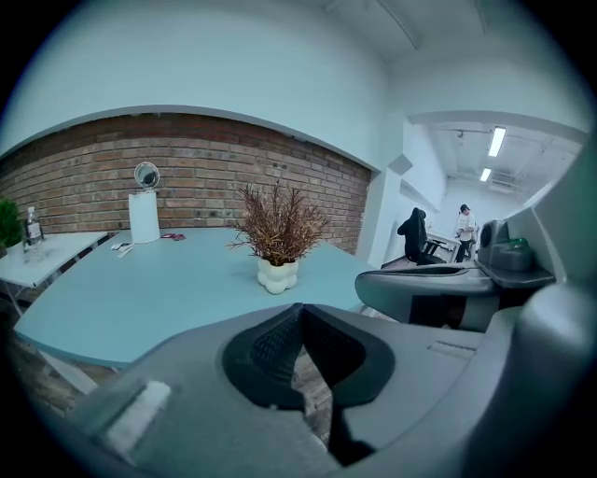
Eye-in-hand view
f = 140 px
What distance separates the spot at (395, 207) from the camera in mm? Use a full sentence.
The spot at (395, 207) lies at roughly 1487 mm from the camera.
What distance separates the spot at (390, 124) from the camera in mm? Use a full sentence.
The spot at (390, 124) lies at roughly 1091 mm from the camera.
What distance separates the spot at (340, 107) from the camera in mm? Use a full sentence.
The spot at (340, 107) lies at roughly 826 mm from the camera.
